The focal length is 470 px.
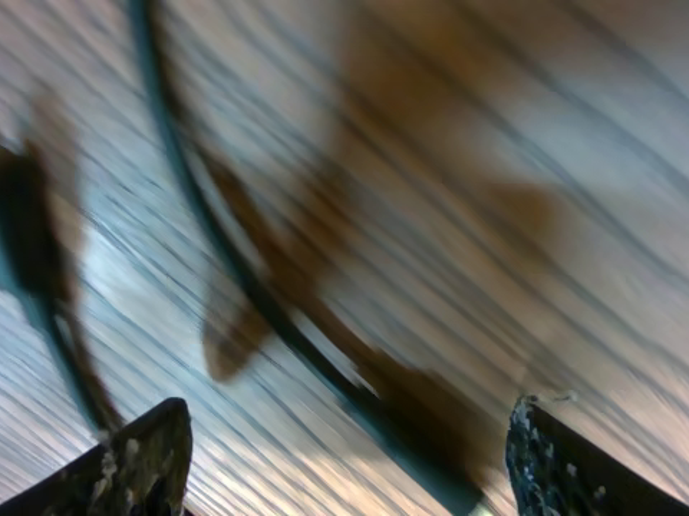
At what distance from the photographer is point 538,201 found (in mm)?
78

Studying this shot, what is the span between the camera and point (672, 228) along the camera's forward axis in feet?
0.26

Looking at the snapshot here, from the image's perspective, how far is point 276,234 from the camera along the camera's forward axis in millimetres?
86

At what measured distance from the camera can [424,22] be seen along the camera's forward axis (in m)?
0.07

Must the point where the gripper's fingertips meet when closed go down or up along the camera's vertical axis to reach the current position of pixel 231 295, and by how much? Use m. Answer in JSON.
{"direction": "up", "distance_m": 0.026}

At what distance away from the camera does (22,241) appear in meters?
0.09

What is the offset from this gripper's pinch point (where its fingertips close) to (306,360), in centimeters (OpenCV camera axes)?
(-0.9, -1.2, 0.3)

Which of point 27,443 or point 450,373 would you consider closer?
point 450,373

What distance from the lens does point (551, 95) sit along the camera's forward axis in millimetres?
70

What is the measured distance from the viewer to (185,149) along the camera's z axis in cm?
8.0

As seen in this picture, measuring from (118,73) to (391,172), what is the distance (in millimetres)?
47

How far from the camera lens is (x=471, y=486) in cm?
11.0

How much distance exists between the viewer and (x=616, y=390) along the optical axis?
9.4 cm

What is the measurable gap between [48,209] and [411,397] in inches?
3.21

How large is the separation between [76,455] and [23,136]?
8.3cm

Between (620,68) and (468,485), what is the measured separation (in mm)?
93

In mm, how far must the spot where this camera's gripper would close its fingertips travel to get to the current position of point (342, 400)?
8

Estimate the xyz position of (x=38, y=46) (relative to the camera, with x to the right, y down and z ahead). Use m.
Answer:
(-0.049, -0.034, 0.075)

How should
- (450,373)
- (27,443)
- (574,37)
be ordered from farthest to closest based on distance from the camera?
(27,443) > (450,373) > (574,37)

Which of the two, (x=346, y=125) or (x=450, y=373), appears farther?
(x=450, y=373)

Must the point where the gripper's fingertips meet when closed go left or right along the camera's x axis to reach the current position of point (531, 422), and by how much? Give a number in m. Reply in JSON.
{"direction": "right", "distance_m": 0.033}

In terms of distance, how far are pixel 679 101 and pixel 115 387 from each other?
12.3cm

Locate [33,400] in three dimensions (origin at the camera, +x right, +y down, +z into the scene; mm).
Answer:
(-75, 35, 113)

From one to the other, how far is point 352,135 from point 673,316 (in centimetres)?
6.8

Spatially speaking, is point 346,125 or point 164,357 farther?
point 164,357

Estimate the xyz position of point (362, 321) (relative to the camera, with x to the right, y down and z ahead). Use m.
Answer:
(0.004, 0.013, 0.093)

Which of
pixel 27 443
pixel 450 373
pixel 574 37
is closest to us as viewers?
pixel 574 37
